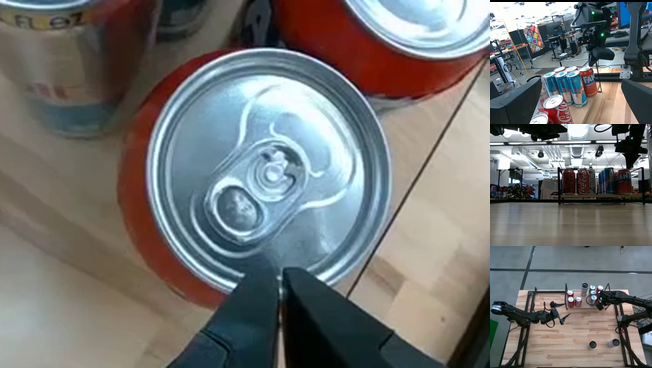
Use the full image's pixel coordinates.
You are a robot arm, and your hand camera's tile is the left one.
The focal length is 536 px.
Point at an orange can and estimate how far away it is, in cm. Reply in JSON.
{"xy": [270, 192], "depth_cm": 11.7}
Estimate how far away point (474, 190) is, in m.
0.31
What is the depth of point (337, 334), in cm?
7.5
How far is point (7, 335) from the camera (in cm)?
25.8
